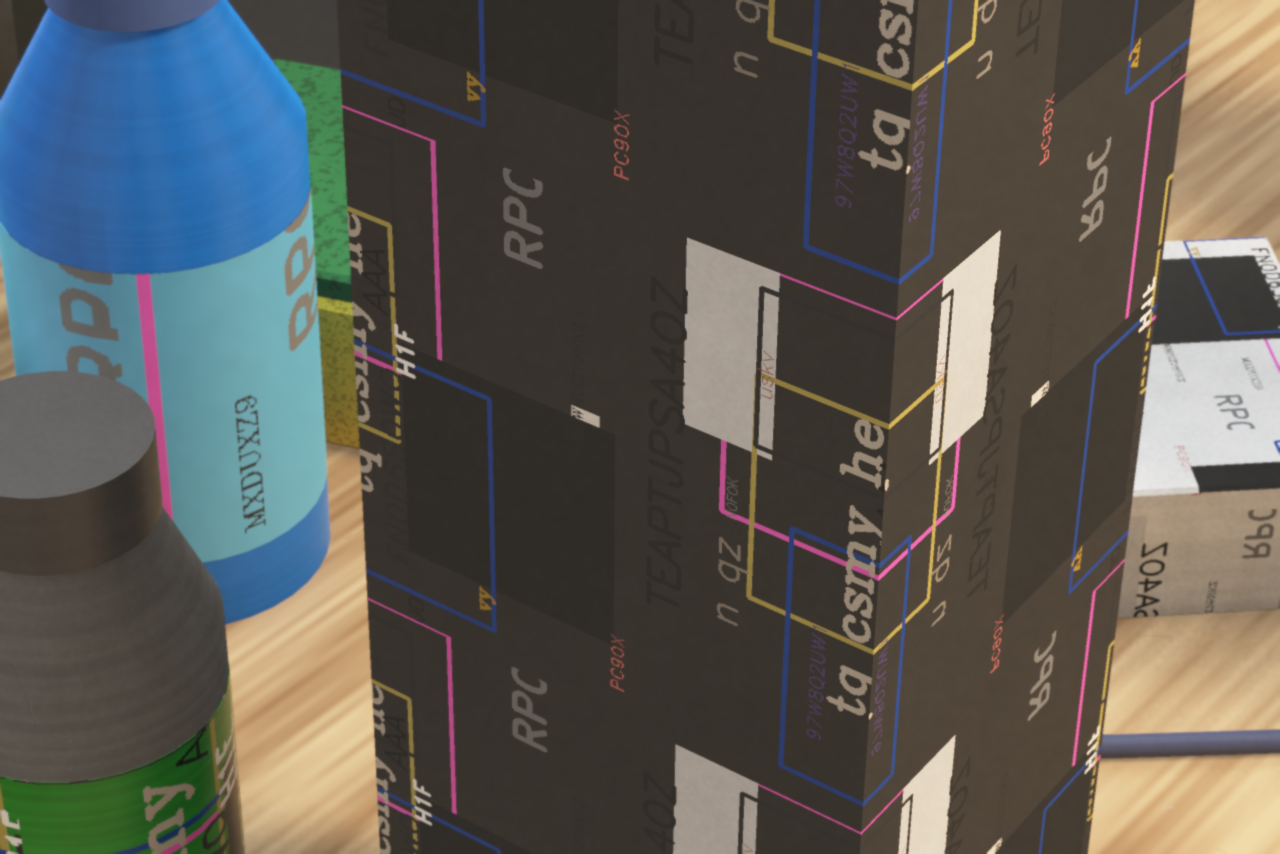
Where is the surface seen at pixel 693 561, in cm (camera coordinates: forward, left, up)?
(37.6, -0.6, -1.6)

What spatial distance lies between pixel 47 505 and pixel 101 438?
15 millimetres

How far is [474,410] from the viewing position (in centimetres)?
38.6

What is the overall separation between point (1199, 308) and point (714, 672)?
250 mm

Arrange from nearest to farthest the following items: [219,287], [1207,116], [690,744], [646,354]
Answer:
1. [646,354]
2. [690,744]
3. [219,287]
4. [1207,116]

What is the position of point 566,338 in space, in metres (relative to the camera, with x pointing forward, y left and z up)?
(0.370, 0.009, 0.010)

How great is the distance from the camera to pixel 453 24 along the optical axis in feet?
1.170

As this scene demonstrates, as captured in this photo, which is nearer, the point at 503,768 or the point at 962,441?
the point at 962,441

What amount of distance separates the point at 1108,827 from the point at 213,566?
163mm

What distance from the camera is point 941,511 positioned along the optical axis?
367 millimetres

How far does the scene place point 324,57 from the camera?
0.727 metres

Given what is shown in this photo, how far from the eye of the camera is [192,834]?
1.503 feet

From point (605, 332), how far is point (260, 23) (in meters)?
0.392

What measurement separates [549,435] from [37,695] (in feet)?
0.317

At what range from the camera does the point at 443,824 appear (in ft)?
1.416

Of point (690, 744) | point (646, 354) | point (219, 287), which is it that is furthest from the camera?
point (219, 287)

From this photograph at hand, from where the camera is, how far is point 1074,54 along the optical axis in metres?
0.353

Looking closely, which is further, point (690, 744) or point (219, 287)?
point (219, 287)

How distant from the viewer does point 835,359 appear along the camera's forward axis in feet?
1.137

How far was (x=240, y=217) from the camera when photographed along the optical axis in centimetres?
52.7

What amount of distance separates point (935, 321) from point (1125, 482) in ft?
0.254

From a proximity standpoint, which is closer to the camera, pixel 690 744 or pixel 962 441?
pixel 962 441

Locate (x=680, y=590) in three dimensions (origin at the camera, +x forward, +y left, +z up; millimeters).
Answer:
(380, -5, -20)
